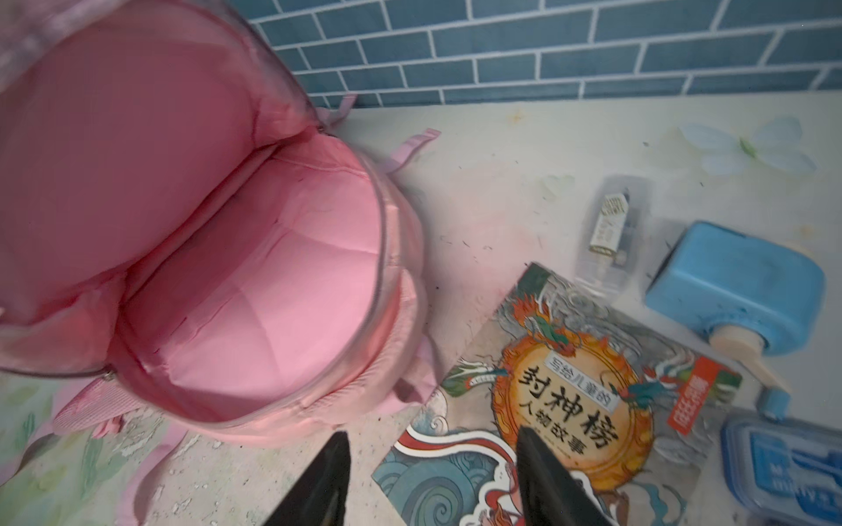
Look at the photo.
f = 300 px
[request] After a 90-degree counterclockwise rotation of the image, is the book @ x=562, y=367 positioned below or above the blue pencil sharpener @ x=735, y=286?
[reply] below
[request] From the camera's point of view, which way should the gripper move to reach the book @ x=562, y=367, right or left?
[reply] right
